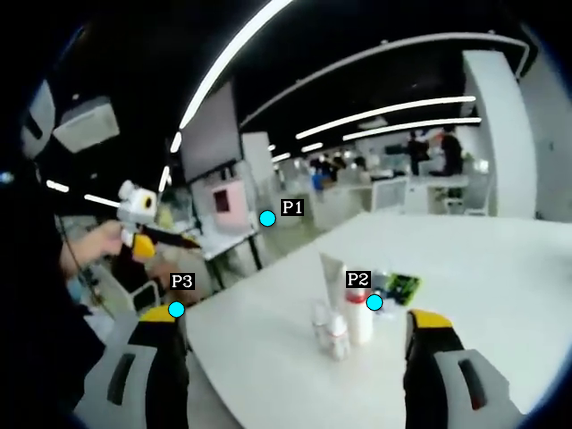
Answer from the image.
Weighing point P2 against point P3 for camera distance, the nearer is point P3.
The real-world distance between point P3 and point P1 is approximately 421.1 cm.
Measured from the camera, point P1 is 424.8 cm away.
